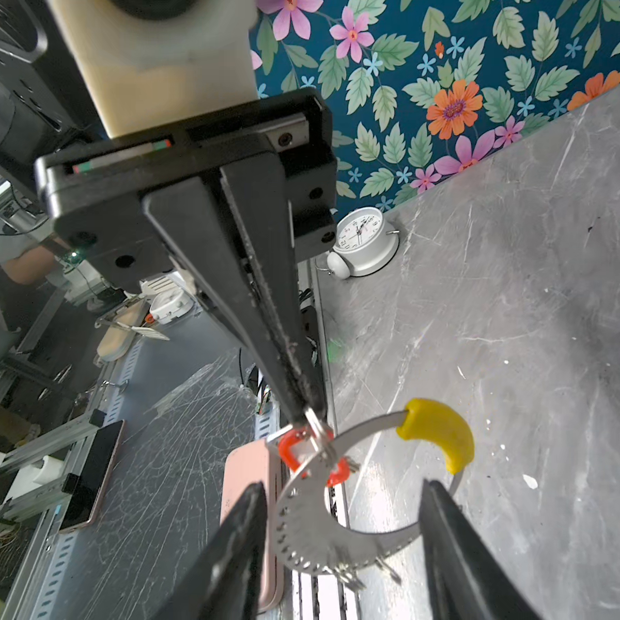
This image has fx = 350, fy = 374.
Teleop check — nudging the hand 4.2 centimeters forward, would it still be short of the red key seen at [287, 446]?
no
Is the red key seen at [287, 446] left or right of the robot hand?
Left, as far as I can tell.
